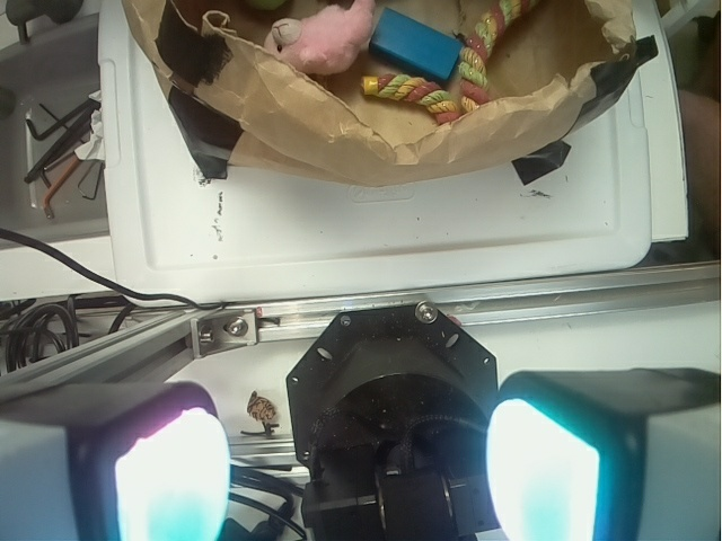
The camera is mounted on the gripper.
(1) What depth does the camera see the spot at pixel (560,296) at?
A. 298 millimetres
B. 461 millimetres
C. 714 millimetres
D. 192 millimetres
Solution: A. 298 millimetres
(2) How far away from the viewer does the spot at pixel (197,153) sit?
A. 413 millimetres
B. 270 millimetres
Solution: B. 270 millimetres
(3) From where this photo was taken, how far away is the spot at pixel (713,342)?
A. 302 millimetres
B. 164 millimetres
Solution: A. 302 millimetres
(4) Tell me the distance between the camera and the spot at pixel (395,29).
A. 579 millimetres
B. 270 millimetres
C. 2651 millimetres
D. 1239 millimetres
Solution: B. 270 millimetres
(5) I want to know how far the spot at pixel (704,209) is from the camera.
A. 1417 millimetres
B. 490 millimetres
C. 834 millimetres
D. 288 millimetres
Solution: D. 288 millimetres
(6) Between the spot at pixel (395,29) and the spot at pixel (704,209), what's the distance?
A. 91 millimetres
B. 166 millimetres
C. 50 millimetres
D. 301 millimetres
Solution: D. 301 millimetres
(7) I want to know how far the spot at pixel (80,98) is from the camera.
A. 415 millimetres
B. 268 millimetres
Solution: A. 415 millimetres
